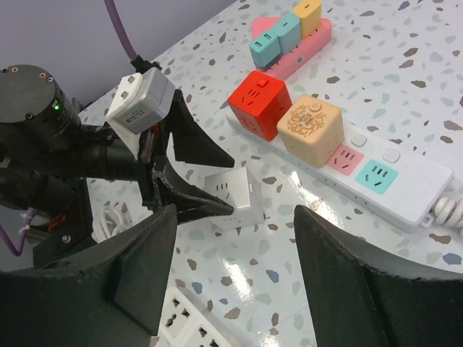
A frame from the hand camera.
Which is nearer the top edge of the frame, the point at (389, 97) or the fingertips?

The point at (389, 97).

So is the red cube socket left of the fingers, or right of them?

right

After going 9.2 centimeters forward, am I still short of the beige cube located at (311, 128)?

Yes.

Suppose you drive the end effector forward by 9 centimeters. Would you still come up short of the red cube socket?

Yes.

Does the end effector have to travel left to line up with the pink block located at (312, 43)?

No.

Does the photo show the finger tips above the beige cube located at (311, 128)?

No.

